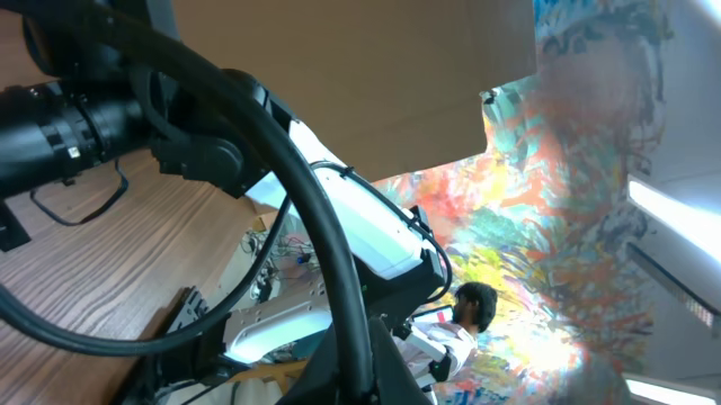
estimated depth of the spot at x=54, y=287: 0.44 m
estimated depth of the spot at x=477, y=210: 2.69 m
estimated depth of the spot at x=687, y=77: 2.25 m
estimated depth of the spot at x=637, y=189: 2.15 m
